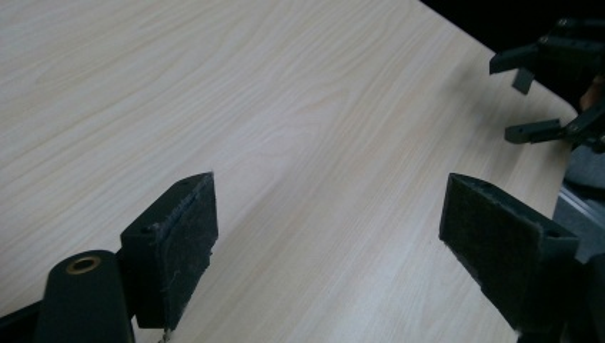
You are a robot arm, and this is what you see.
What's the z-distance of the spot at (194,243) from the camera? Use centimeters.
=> 8.1cm
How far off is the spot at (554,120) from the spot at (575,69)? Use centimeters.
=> 6.0cm
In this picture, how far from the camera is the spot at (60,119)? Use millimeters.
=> 236mm
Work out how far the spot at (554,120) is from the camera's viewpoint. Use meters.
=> 0.268m
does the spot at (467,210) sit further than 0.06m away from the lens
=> yes
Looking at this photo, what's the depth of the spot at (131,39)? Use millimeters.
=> 283mm
